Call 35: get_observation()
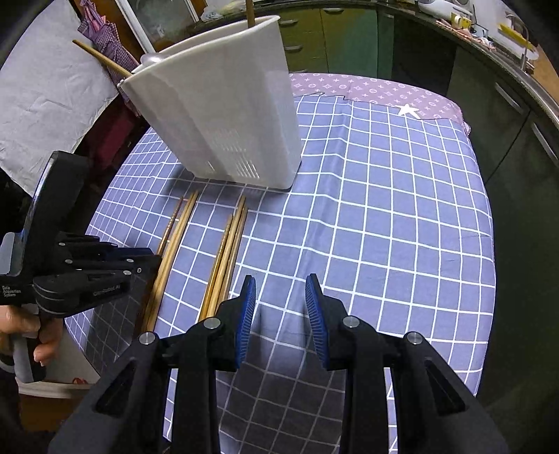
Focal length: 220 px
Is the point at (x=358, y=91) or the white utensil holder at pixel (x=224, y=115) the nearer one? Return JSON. {"value": "white utensil holder at pixel (x=224, y=115)"}
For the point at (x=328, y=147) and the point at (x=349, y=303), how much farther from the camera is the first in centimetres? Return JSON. {"value_cm": 7.1}
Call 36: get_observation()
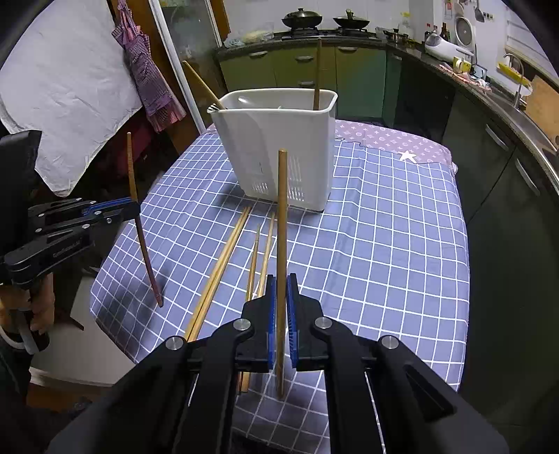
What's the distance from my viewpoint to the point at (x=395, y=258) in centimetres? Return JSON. {"value_cm": 24.9}
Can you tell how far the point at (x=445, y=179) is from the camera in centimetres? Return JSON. {"value_cm": 30.2}
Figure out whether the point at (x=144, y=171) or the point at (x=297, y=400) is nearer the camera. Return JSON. {"value": "point at (x=297, y=400)"}
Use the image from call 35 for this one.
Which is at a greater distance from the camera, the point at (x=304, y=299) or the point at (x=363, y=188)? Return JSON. {"value": "point at (x=363, y=188)"}
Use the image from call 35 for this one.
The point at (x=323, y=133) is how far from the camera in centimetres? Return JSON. {"value_cm": 24.5}
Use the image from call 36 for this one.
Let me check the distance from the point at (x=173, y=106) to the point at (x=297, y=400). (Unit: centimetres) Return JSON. {"value_cm": 144.8}
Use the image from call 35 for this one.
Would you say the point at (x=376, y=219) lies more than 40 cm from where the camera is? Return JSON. {"value": false}
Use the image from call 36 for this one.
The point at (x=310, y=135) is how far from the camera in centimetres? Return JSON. {"value_cm": 20.0}
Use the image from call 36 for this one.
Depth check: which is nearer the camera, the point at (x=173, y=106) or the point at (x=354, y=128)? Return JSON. {"value": "point at (x=354, y=128)"}
